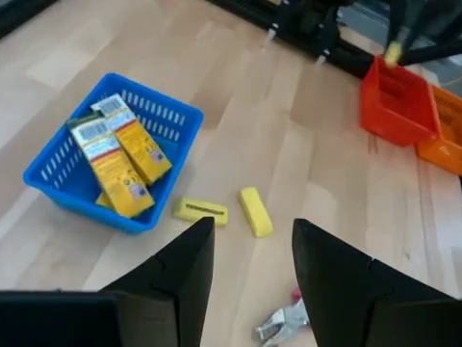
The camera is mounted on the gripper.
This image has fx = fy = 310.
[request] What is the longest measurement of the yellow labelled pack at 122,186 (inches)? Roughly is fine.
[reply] 4in.
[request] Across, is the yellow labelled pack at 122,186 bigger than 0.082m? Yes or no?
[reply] No.
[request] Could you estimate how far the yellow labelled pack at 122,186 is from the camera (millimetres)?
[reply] 291mm.
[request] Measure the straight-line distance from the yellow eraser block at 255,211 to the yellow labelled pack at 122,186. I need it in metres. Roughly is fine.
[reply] 0.15m.
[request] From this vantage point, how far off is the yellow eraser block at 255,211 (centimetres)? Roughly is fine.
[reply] 36cm.
